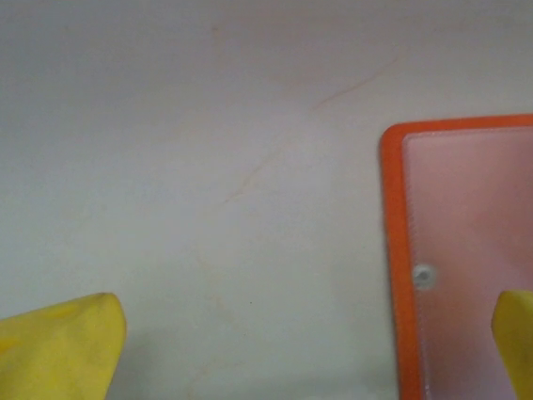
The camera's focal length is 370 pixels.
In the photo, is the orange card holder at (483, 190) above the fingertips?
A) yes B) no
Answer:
A
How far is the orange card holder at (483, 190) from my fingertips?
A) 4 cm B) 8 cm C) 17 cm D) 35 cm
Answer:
B
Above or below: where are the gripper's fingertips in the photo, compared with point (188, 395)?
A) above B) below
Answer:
A
